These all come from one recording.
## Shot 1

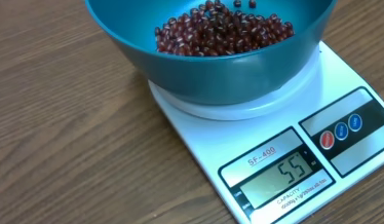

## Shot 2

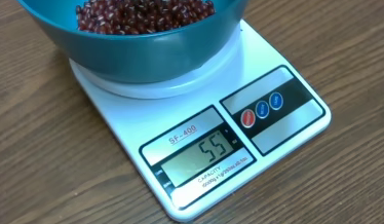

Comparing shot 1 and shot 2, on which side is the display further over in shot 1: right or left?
right
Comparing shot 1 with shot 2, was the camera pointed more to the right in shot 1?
no
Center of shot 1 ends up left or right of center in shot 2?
left
